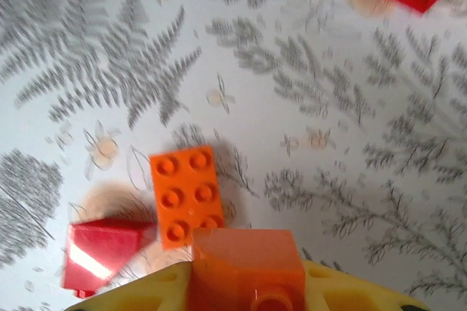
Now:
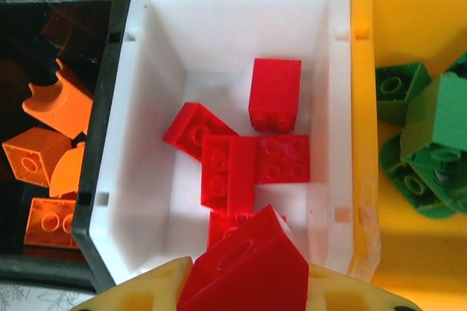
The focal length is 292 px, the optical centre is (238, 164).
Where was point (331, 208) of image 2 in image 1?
out of view
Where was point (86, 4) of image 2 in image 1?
out of view
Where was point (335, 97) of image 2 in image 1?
out of view
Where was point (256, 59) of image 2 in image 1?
out of view
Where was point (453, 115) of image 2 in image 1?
out of view
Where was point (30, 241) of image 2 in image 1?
out of view
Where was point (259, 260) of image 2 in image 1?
moved
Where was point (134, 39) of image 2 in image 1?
out of view
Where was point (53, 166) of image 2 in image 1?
out of view
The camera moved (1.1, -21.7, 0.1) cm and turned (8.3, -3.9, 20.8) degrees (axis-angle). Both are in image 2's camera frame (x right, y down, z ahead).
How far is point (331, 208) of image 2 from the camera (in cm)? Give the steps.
In image 1: out of view, so can't triangulate
Depth by eye ≈ 12.6 cm
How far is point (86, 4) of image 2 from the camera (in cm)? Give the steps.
In image 1: out of view, so can't triangulate
Depth by eye ≈ 17.0 cm
